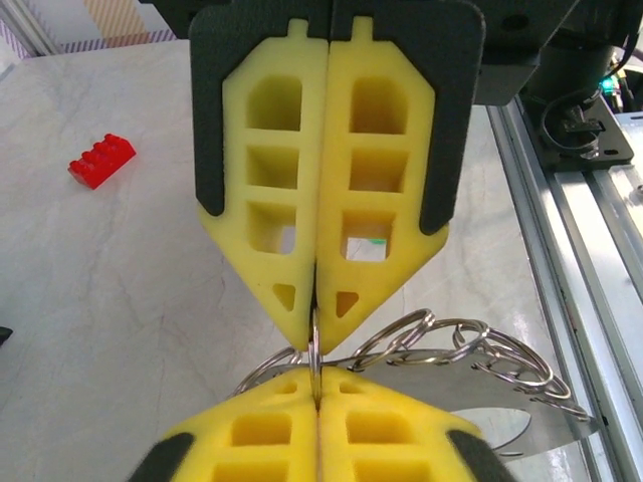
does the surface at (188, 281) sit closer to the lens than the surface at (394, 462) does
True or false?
false
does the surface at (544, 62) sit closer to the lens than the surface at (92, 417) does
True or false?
false
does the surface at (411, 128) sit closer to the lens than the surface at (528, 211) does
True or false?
true
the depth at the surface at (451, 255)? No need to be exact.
30 centimeters
